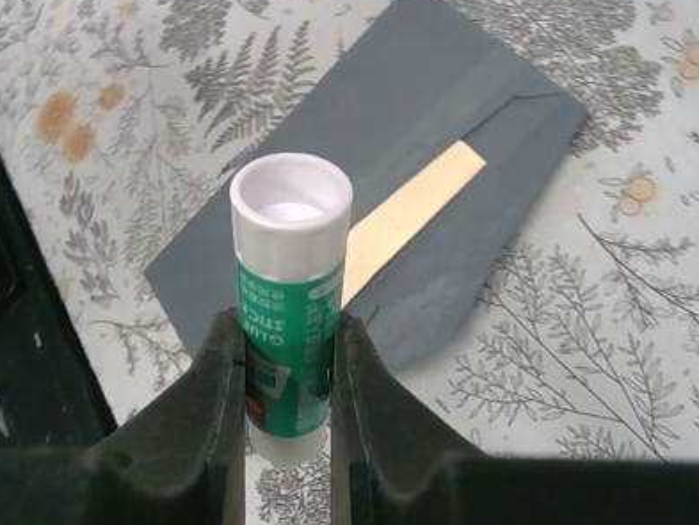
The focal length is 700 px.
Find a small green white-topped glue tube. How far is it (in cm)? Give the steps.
Position in the image: (292, 200)
Endpoints: (239, 308), (340, 308)
Size in the image = 340 - 239 = 101 px
Physical size ≈ 1.8 cm
Depth = focal length · physical size / size in the image = 700 · 1.8 / 101 = 12.5 cm
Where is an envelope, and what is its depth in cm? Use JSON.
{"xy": [427, 80], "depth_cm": 34.0}
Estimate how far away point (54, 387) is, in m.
0.42
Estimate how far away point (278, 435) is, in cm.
14.3
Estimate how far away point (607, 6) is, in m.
0.30
